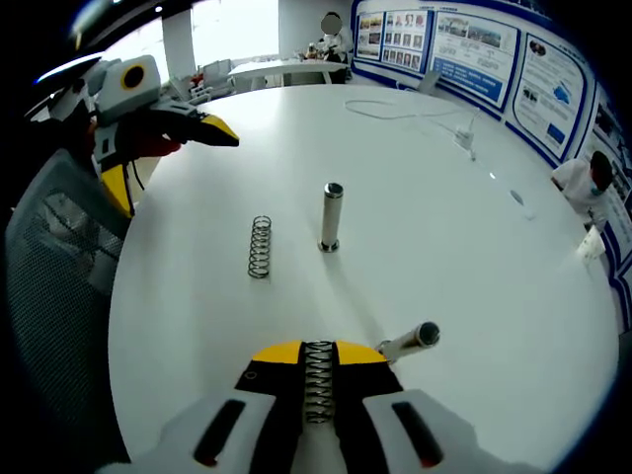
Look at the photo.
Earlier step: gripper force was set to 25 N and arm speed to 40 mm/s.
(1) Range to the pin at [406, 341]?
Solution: 0.082 metres
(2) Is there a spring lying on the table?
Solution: Yes, a metal spring.
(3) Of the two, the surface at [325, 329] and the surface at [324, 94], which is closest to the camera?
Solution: the surface at [325, 329]
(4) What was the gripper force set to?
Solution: The gripper force was set to 25 N.
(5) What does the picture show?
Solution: A gripper with black and yellow fingers holds a metal spring over a white table with another spring and metal cylindrical parts, while a second gripper is at the left.
